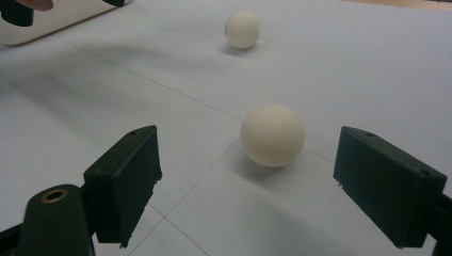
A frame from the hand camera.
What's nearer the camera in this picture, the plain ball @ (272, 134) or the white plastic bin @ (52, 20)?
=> the plain ball
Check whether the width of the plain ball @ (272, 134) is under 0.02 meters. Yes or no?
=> no
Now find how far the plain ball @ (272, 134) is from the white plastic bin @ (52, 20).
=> 16.1 inches
